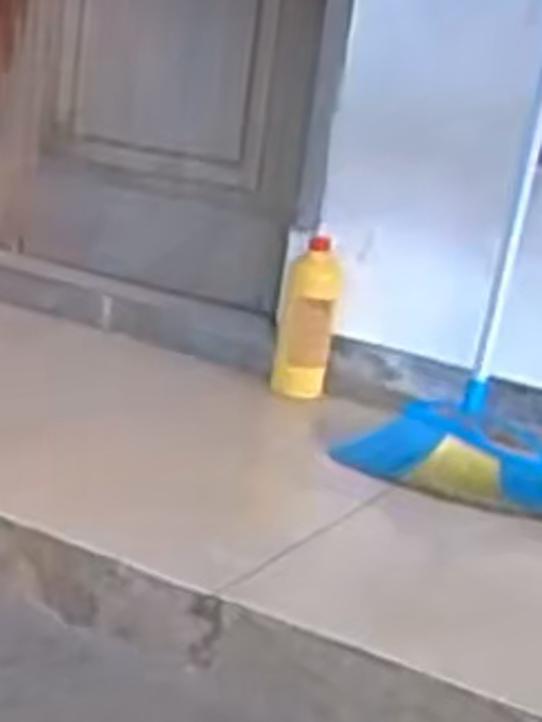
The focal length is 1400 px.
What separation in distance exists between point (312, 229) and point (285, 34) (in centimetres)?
33.0

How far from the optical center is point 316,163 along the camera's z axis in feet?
7.334

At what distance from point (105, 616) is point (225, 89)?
1163mm

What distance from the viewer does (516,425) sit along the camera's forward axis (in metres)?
1.927

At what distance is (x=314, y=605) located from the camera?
2020 mm

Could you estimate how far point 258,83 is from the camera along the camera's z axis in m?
2.346

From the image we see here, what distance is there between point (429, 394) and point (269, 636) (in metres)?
0.666

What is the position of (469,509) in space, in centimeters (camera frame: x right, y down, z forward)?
(27.0, 20.5, 194.5)

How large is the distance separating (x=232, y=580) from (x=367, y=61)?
0.808 meters

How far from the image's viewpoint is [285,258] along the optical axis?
2278 millimetres

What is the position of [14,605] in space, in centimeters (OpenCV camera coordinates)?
(-29.0, 27.7, 155.3)

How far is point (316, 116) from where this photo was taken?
221.3 cm

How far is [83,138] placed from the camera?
99.85 inches

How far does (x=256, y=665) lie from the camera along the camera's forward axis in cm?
142.0

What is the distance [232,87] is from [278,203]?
9.41 inches

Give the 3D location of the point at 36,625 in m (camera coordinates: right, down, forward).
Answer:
(-0.261, 0.295, 1.527)

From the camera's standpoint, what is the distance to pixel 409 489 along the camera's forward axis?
6.455ft
